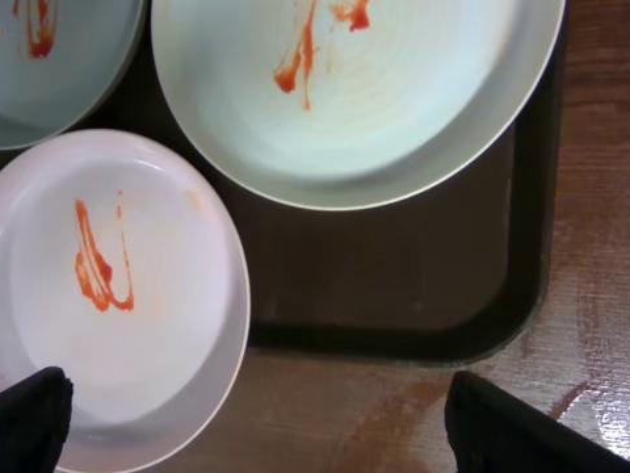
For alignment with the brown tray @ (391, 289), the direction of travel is right.
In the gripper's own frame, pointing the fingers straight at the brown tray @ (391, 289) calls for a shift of 7.1 cm right and 4.8 cm down.
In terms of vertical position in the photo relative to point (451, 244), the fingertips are further down.
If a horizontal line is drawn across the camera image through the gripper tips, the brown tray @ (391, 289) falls above it.
